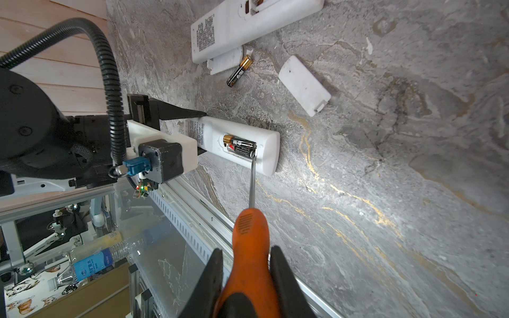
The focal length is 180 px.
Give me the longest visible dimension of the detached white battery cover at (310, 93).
61 mm
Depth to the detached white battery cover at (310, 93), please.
168 mm
